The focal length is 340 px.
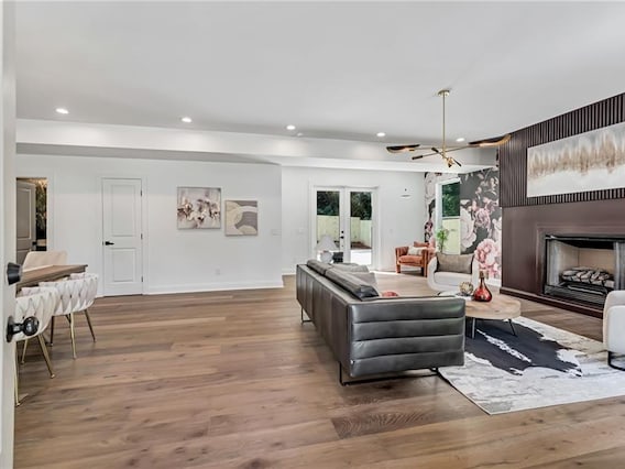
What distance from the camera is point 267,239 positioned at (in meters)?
6.26

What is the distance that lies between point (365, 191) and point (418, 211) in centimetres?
151

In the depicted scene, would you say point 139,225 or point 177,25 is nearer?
point 177,25

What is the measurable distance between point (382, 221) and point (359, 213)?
622mm

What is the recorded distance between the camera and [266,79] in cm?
331

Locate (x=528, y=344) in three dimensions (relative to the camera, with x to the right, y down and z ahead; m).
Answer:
(2.10, 1.07, 3.29)

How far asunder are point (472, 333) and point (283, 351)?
1.98m

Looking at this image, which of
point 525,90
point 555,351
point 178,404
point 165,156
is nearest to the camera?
point 178,404

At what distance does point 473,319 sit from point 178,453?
3.02 metres

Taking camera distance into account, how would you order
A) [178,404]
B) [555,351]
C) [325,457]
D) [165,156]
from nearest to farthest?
[325,457] → [178,404] → [555,351] → [165,156]

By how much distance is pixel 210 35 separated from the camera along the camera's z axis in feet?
8.38

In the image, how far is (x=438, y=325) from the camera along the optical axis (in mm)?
2397

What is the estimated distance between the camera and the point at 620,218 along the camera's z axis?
13.1 ft

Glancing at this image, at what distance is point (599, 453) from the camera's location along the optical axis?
178 cm

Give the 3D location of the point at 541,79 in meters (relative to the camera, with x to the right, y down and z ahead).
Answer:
(2.29, -1.54, 3.38)

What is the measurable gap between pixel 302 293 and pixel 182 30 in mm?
2750

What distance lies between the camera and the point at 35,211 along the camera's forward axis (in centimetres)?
638

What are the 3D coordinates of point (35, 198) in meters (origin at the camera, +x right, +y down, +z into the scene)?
(-5.27, -0.68, 6.32)

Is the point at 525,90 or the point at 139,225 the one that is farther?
the point at 139,225

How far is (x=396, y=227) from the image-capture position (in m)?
8.61

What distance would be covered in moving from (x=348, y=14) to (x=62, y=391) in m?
3.34

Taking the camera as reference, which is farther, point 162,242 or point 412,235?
point 412,235

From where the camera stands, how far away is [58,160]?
5.27 m
